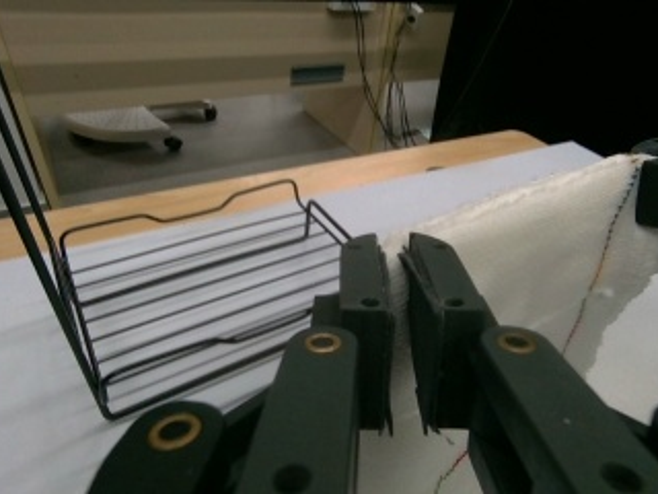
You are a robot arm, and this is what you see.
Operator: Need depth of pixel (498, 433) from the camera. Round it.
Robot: Pixel (498, 433) sits about 7 centimeters away.
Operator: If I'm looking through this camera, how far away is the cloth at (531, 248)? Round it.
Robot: The depth is 13 centimeters.
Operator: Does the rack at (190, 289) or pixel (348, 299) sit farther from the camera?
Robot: the rack at (190, 289)
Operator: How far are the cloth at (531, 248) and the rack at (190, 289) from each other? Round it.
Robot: Close to 29 centimeters.
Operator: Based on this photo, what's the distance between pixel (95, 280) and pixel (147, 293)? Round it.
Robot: Straight line: 4 centimeters.
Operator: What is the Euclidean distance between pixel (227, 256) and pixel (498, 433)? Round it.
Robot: The distance is about 35 centimeters.
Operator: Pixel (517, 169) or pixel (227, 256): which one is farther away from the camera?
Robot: Pixel (517, 169) lies farther out.
